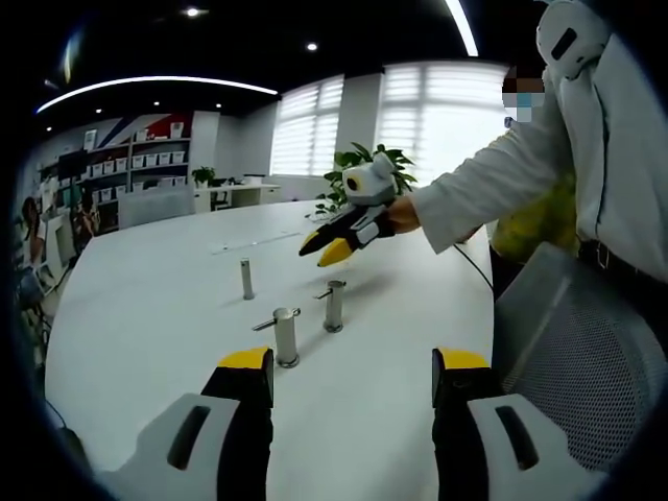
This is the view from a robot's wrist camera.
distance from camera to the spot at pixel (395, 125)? 241.2 cm
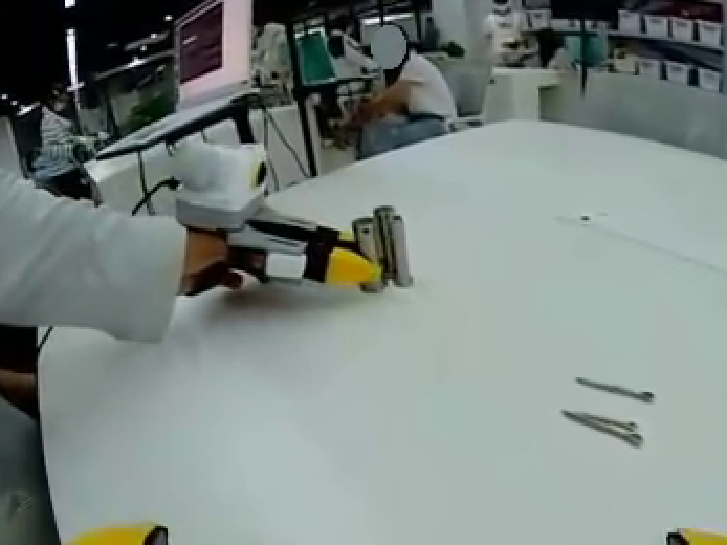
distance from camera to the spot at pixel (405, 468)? 22.1 cm
